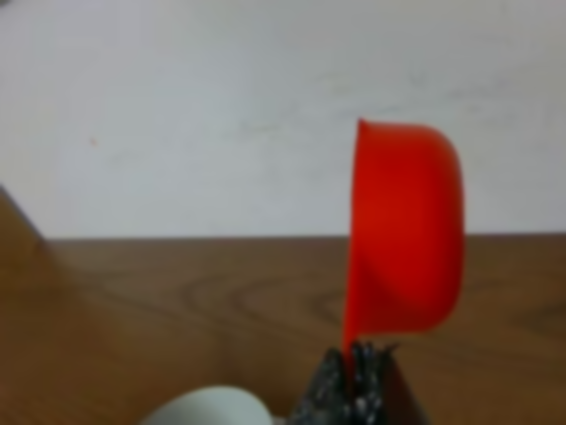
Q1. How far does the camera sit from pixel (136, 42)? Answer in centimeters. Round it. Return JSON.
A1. {"result_cm": 56}

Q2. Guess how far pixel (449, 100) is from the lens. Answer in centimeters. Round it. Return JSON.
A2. {"result_cm": 40}

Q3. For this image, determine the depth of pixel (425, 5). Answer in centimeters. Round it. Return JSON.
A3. {"result_cm": 37}

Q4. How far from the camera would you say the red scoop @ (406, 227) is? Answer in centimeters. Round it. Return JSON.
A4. {"result_cm": 10}

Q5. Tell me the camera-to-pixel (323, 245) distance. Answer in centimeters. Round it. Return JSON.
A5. {"result_cm": 56}

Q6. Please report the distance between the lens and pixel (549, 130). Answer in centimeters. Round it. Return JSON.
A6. {"result_cm": 37}

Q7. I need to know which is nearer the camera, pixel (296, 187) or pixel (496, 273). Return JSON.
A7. {"result": "pixel (496, 273)"}

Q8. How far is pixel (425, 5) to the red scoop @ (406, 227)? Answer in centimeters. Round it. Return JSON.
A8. {"result_cm": 32}

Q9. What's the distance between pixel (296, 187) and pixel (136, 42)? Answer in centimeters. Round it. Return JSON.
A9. {"result_cm": 23}

